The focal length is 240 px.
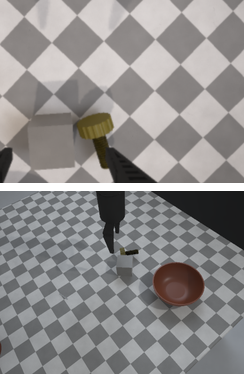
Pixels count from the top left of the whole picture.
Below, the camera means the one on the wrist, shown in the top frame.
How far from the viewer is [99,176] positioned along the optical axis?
11.48 inches

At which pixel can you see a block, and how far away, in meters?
(51,141), 0.225 meters

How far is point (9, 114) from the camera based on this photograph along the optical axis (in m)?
0.251

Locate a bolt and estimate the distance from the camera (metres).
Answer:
[96, 130], 0.241 metres

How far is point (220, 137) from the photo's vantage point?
12.63 inches

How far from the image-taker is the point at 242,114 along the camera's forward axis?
32.2cm

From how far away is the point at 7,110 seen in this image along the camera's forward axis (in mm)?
250

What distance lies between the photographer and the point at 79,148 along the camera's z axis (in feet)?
0.915
